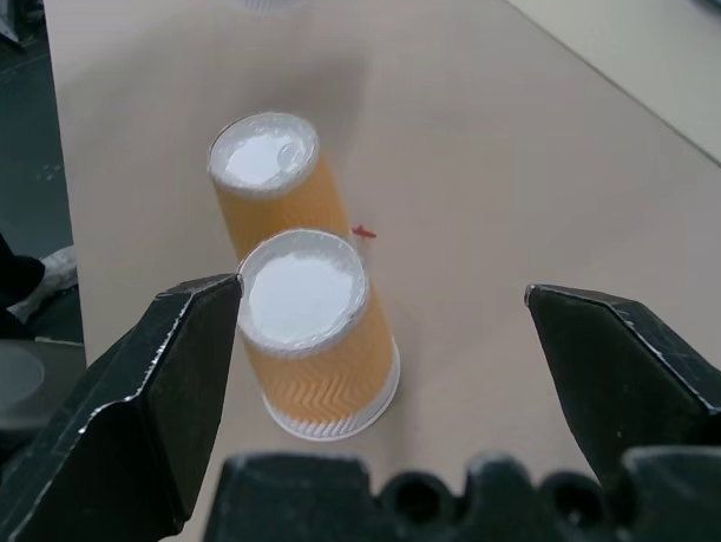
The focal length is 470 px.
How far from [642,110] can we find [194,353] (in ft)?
1.185

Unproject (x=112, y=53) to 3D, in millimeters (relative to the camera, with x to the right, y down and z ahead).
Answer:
(-230, -202, 424)

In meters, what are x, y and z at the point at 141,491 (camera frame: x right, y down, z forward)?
(-0.030, 0.030, 0.063)

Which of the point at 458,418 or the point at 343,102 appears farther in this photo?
the point at 343,102

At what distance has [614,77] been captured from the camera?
0.349 m

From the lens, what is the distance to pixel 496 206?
29.0 cm

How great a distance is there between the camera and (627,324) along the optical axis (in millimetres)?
73

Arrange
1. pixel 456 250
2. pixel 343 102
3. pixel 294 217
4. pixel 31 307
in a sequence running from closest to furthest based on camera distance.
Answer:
1. pixel 294 217
2. pixel 456 250
3. pixel 343 102
4. pixel 31 307

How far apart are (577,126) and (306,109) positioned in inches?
7.69

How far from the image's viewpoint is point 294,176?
0.662 feet

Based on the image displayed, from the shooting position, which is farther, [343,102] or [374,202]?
[343,102]

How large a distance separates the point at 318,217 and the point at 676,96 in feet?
0.939

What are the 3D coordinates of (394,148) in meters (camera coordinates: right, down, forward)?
(0.024, -0.085, 0.325)

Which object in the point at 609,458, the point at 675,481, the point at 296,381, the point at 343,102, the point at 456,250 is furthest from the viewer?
the point at 343,102

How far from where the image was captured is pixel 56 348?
1.424 ft

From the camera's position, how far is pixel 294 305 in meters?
0.167

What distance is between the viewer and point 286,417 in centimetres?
22.1

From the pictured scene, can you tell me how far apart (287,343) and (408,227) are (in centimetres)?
14.8

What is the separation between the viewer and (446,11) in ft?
1.357

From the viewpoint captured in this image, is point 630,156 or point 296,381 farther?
point 630,156

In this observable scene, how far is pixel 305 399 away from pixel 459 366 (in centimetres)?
8.7

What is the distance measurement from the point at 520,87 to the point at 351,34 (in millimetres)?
157

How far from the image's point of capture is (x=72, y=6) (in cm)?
48.0
